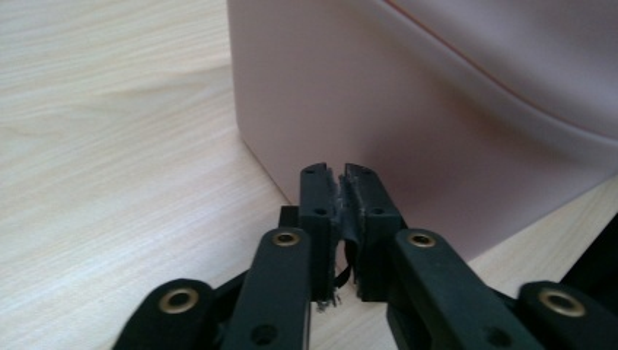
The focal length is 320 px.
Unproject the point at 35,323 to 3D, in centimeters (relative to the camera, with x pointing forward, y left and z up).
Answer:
(13.4, 11.6, -6.3)

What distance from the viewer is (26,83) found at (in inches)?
8.27

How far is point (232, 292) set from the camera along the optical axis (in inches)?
2.60

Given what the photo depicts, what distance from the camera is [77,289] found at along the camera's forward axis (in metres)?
0.143

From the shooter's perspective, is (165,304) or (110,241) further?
(110,241)

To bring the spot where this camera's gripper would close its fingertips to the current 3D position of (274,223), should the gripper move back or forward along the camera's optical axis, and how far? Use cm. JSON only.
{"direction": "forward", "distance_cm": 6.2}

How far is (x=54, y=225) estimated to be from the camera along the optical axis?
158 millimetres

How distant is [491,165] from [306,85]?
2.35 inches

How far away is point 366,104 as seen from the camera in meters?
0.085

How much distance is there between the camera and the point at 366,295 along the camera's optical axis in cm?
8.2

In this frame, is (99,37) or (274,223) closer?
(274,223)

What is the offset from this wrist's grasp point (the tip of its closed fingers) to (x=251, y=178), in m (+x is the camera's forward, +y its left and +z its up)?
(0.078, 0.044, 0.004)

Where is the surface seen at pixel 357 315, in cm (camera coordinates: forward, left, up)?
(15.3, -2.4, -6.9)

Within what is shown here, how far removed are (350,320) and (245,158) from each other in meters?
0.111

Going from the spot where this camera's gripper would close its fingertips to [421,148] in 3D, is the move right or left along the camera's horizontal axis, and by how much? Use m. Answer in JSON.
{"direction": "right", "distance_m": 0.018}

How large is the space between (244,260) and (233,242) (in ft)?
0.036

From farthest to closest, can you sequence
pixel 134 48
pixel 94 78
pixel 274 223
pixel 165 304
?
pixel 134 48 > pixel 94 78 > pixel 274 223 > pixel 165 304

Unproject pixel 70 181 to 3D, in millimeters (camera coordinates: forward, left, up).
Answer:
(174, 131, -4)

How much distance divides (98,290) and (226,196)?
7.5 centimetres

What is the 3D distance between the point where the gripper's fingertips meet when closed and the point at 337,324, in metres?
0.075

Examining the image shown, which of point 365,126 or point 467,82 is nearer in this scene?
point 467,82

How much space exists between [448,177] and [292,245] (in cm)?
4.1

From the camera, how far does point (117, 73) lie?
22.8 centimetres

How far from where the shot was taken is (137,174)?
0.182 m

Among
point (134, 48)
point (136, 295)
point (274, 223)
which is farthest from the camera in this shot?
point (134, 48)

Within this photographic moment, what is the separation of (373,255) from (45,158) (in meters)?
0.197

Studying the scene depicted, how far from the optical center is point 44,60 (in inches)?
8.88
